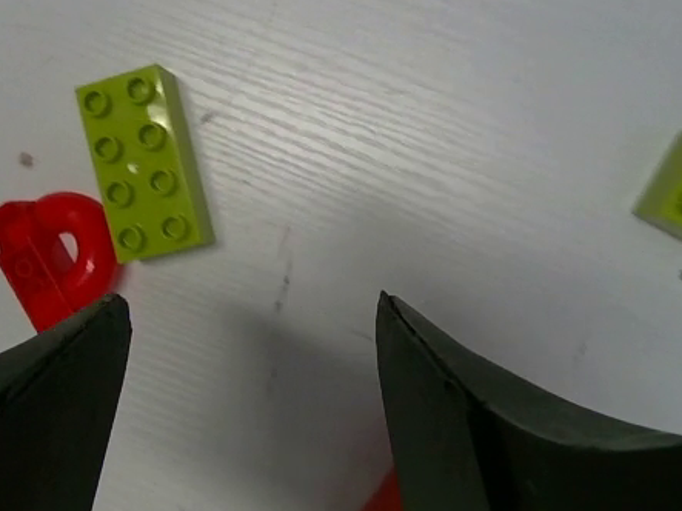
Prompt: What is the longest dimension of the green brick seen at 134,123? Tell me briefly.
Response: 63 mm, roughly.

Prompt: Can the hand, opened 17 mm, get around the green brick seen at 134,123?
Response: no

